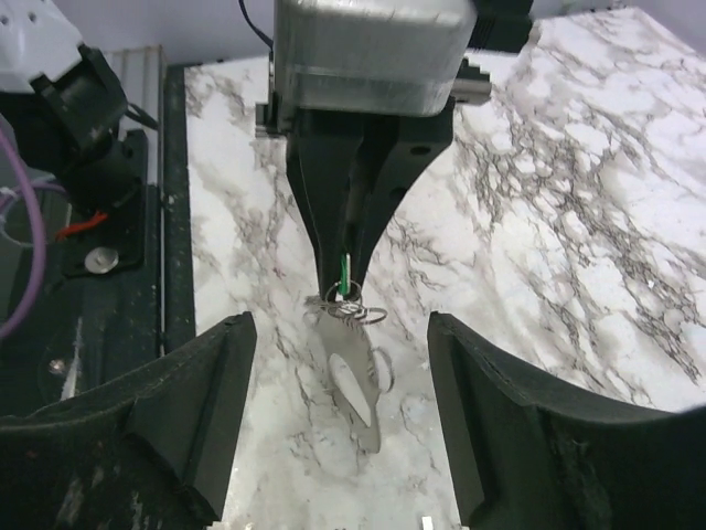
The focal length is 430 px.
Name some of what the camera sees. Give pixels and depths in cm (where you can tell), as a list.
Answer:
- key [344,272]: 21.8 cm
- keyring [346,310]

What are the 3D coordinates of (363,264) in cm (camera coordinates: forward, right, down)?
(21.7, 0.4, -0.2)

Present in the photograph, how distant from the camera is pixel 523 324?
36.4 centimetres

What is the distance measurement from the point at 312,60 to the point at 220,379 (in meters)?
0.080

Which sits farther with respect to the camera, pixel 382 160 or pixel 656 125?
pixel 656 125

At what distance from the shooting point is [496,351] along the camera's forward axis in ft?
0.341

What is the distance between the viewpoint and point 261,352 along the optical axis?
0.351 metres

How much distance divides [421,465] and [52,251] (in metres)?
0.385

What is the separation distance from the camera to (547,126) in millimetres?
511

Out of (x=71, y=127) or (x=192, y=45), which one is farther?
(x=192, y=45)

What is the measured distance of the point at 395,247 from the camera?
41.0 centimetres

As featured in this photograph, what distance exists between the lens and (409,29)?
0.282ft

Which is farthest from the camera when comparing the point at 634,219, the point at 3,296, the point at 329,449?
the point at 634,219

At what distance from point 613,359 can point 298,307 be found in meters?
0.262

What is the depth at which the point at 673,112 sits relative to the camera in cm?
52.7

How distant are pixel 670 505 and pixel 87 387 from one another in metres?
0.386

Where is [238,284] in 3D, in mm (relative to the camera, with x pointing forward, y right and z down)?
(389, -106, 14)

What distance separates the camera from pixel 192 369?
9.6cm
